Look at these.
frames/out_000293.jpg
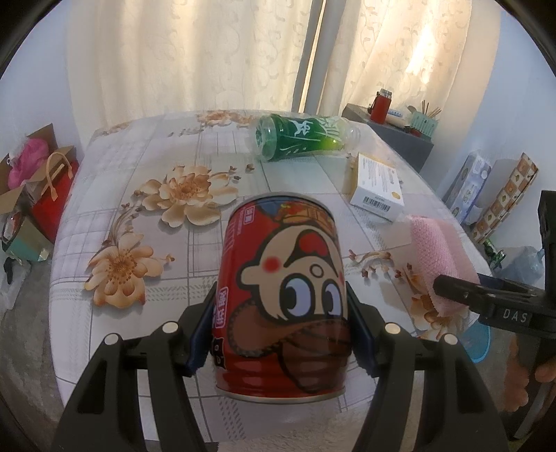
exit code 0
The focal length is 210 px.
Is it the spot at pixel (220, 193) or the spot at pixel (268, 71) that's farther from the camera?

Ranking the spot at pixel (220, 193) and the spot at pixel (268, 71) by depth, the farther comes out as the spot at pixel (268, 71).

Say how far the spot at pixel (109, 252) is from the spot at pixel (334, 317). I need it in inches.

A string stretched from the spot at pixel (109, 252) to the spot at pixel (334, 317) would measure 7.9 inches.

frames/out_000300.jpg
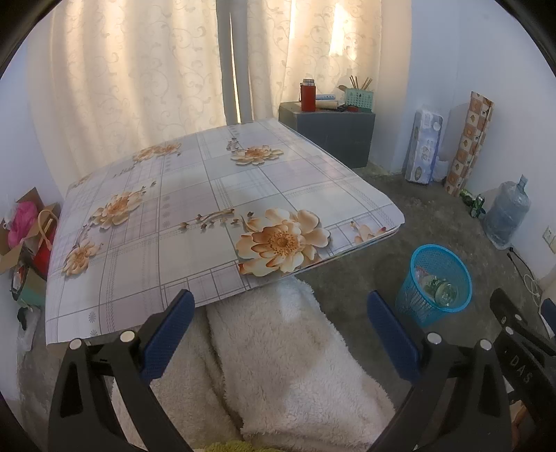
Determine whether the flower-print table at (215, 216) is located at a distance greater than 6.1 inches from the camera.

Yes.

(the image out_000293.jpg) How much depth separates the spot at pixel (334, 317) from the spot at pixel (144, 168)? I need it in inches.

The depth gap between the spot at pixel (334, 317) and the farther spot at pixel (144, 168) is 6.7 inches.

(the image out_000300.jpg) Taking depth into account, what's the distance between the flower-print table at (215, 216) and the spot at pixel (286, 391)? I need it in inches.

As the crow flies, the flower-print table at (215, 216) to the spot at pixel (286, 391) is 9.1 inches.

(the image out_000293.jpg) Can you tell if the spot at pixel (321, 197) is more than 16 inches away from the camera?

No.

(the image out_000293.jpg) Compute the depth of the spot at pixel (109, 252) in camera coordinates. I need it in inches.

In camera coordinates, the spot at pixel (109, 252) has a depth of 6.2 inches.

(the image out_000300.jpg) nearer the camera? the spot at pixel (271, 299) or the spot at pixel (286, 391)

From the camera's viewpoint, the closer of the spot at pixel (271, 299) and the spot at pixel (286, 391) is the spot at pixel (286, 391).

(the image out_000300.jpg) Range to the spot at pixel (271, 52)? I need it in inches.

The distance from the camera to the spot at pixel (271, 52) comes out to 32.2 inches.

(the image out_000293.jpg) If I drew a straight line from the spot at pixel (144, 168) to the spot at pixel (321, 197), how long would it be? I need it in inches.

Measured point to point, the spot at pixel (144, 168) and the spot at pixel (321, 197) are 9.7 inches apart.

